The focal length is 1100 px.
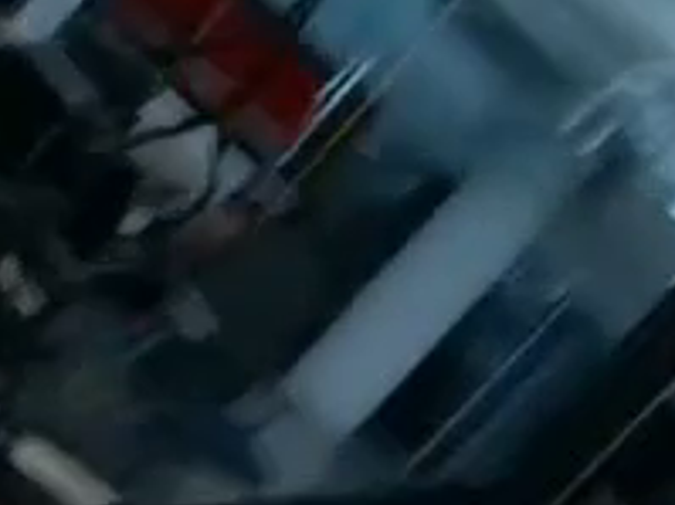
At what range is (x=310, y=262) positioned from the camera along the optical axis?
4052 millimetres

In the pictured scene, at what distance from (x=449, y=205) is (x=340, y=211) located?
1.284 feet

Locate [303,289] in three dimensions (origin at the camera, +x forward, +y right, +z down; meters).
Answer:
(4.047, -0.134, 0.142)

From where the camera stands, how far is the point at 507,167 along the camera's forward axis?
4.13 metres

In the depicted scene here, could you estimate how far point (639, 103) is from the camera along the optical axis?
4140 mm

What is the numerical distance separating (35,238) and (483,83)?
3707mm

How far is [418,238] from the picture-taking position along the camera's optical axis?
4.09 metres

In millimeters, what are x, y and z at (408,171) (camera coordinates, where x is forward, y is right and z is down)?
(4094, 241, -282)

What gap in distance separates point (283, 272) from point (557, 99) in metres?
1.16

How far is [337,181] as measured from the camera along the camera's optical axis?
4066 mm

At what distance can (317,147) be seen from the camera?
13.247 feet

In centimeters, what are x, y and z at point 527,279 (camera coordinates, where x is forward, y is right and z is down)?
(410.1, 67.0, 10.9)

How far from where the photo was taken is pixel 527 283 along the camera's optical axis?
13.454ft

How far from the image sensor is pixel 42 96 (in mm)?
557

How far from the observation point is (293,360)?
13.246 ft
